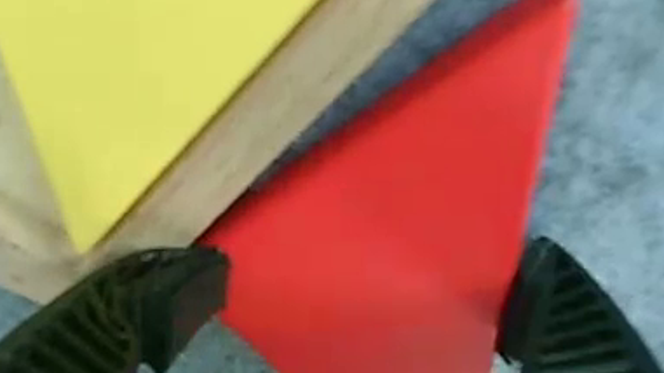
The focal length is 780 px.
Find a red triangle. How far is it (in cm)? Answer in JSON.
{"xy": [373, 257], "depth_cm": 11.7}
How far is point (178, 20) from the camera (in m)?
0.102
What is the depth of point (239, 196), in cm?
12.2
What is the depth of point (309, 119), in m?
0.111
